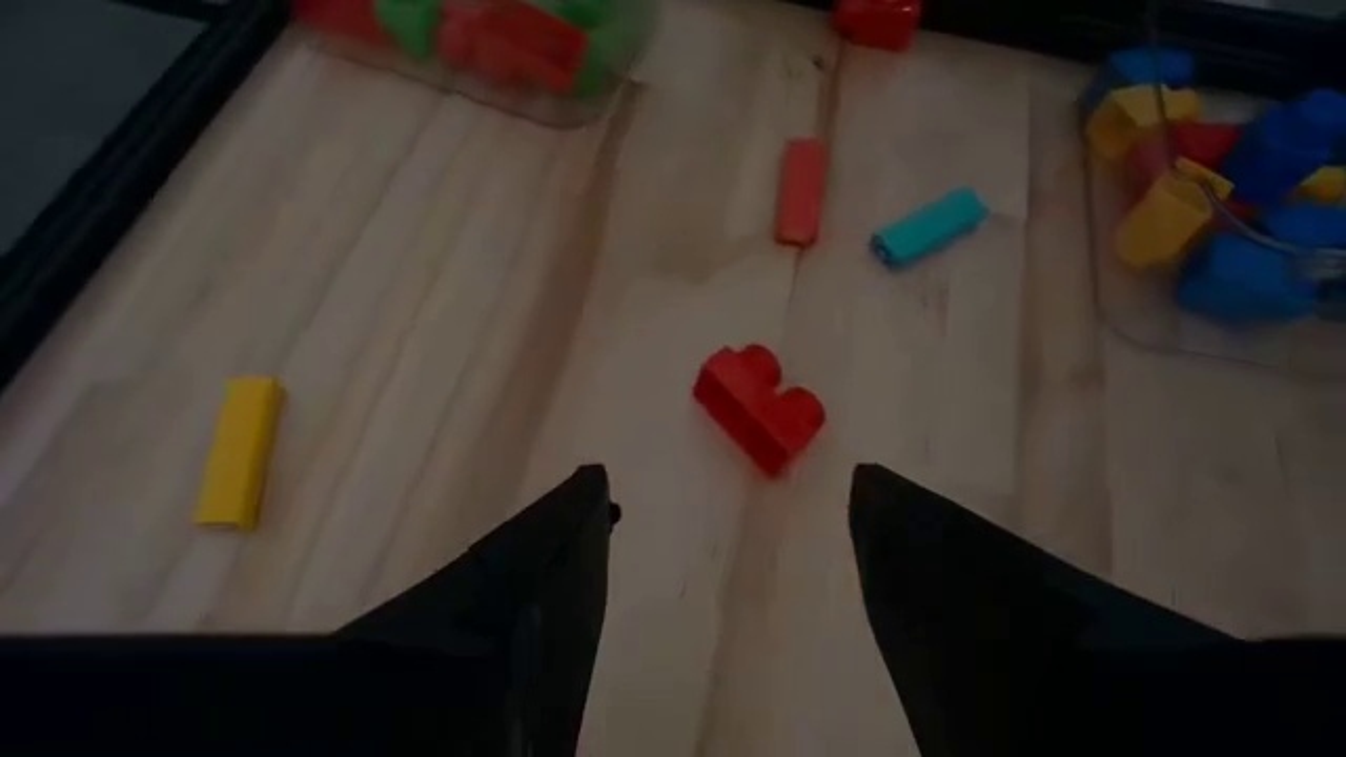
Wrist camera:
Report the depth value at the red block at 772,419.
0.328 metres
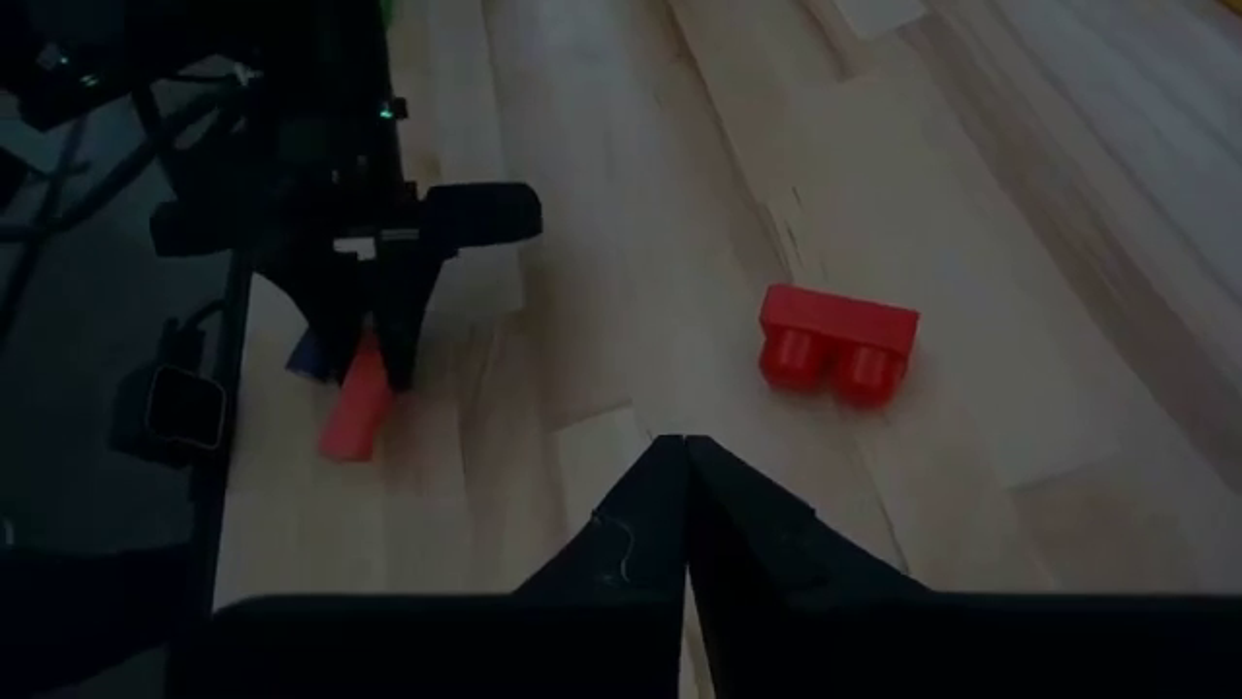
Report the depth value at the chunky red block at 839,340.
0.265 metres
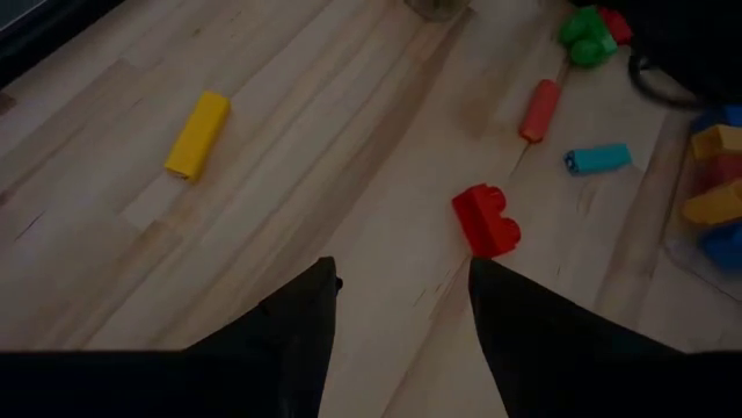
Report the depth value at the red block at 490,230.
0.321 metres
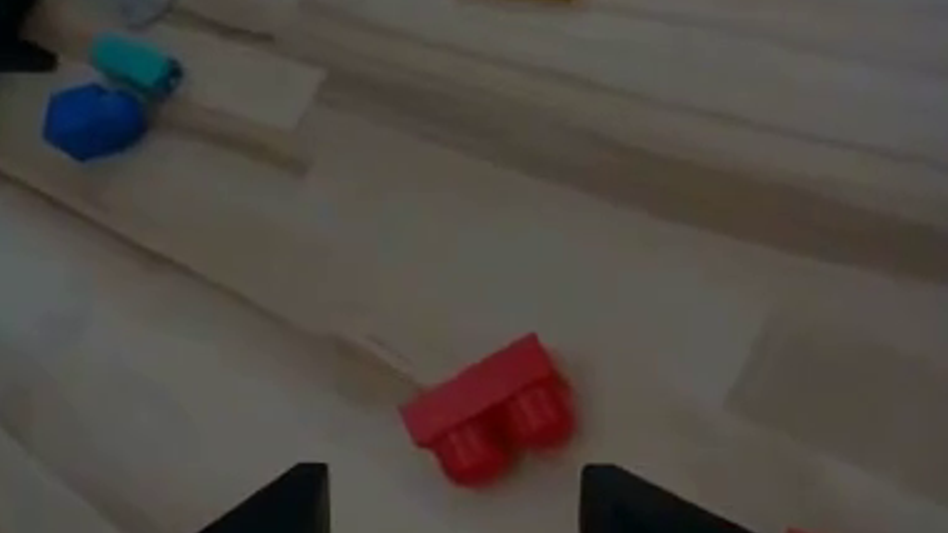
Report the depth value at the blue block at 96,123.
0.500 metres
